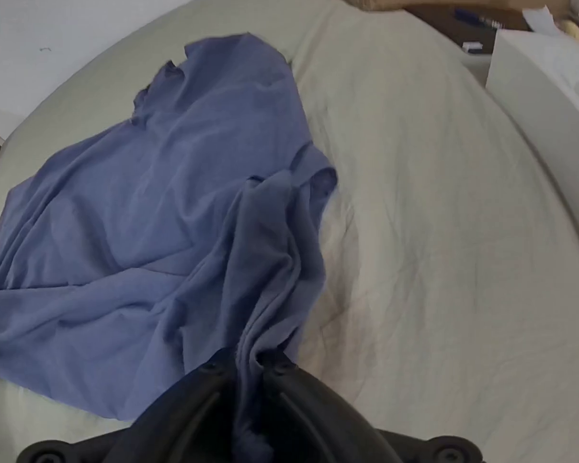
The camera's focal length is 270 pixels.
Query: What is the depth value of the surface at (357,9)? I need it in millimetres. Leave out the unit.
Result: 328
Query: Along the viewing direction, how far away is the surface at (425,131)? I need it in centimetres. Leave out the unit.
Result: 19.9
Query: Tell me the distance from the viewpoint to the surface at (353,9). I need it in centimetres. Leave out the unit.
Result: 32.9
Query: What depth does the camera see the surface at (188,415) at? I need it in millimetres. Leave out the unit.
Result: 59
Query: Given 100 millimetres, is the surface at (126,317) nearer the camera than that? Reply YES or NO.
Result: NO
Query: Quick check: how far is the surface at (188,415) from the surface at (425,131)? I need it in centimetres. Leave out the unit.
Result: 23.6
